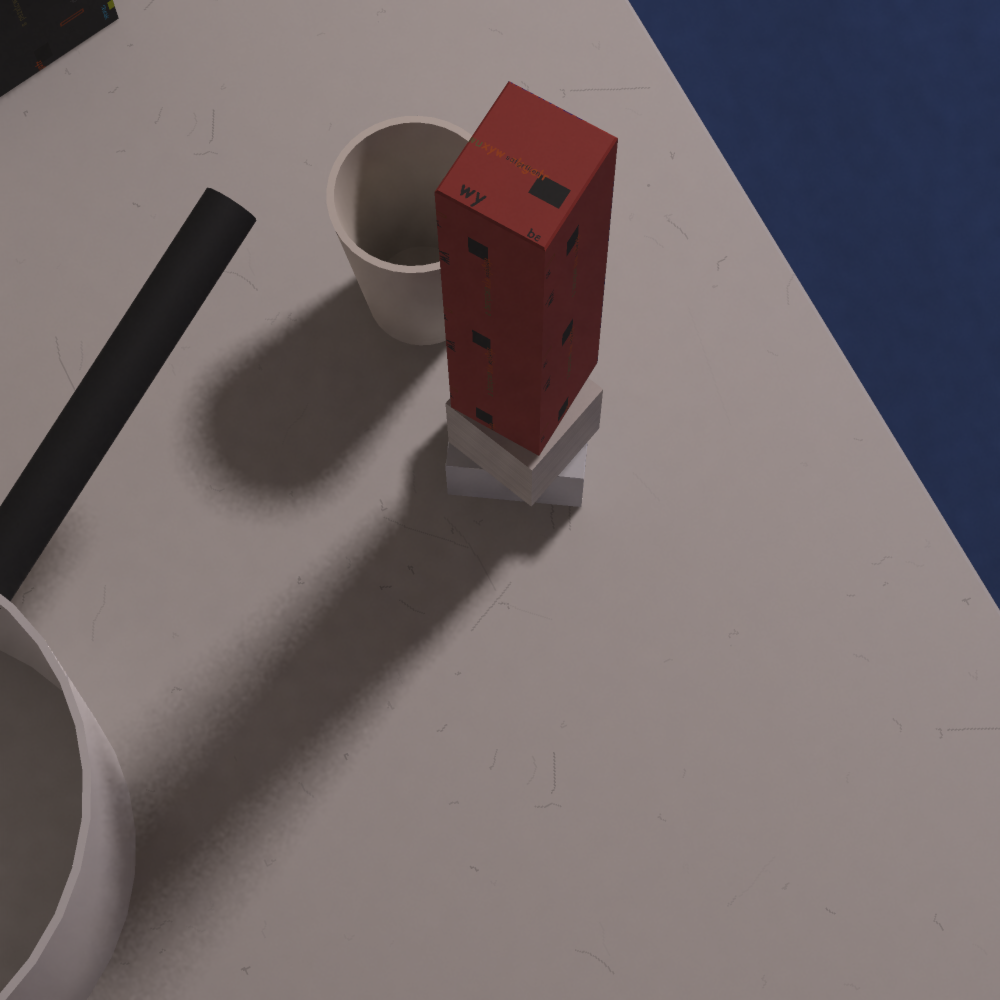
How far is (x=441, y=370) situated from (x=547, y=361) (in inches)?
7.26

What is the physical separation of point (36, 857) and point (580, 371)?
29.0 centimetres

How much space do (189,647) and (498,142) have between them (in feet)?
1.013

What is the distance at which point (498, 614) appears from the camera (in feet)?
3.011

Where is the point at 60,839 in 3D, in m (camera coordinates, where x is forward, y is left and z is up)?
(0.885, 0.175, -0.135)

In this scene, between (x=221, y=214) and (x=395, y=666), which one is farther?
(x=395, y=666)

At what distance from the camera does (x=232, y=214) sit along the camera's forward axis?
81.9 cm

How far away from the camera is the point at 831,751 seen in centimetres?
89.8

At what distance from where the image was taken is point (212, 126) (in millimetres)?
991

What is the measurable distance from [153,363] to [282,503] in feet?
0.435

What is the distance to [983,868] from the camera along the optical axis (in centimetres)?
88.3

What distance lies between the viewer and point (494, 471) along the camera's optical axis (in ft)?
2.926

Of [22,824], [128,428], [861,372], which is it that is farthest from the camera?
[861,372]

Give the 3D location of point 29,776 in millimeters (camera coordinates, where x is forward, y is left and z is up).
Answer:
(893, 189, -111)

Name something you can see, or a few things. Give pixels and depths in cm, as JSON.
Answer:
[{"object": "cup", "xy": [396, 220], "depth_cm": 94.4}]

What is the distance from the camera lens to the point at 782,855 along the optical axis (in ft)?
2.904

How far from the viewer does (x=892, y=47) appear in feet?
3.994

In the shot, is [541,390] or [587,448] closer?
[541,390]
